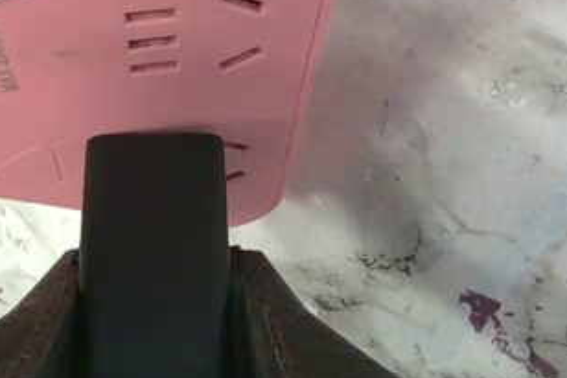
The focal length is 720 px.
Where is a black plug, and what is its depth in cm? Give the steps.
Location: (155, 259)
Opposite edges: (79, 289), (228, 286)
Span in pixels = √((228 − 79)² + (289 − 286)²) = 149 px
Physical span ≈ 2.5 cm
Distance from the camera = focal length × physical span / span in pixels = 720 × 2.5 / 149 = 12.1 cm
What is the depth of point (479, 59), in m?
0.148
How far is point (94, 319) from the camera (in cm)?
11.7
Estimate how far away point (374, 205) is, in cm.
17.2
